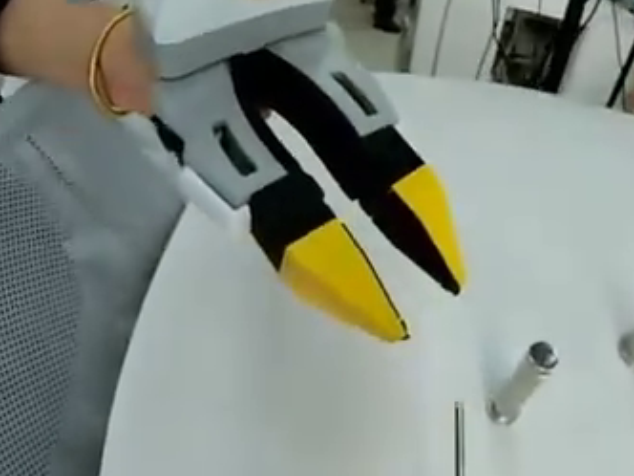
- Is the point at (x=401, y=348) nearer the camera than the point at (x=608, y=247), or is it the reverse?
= point at (x=401, y=348)
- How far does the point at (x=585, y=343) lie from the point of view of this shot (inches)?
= 7.9
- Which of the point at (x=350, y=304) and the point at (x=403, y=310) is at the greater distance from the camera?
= point at (x=403, y=310)
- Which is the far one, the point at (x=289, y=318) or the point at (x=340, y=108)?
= point at (x=289, y=318)
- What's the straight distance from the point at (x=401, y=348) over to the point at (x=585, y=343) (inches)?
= 4.6
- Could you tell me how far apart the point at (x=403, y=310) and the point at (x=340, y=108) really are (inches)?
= 5.1
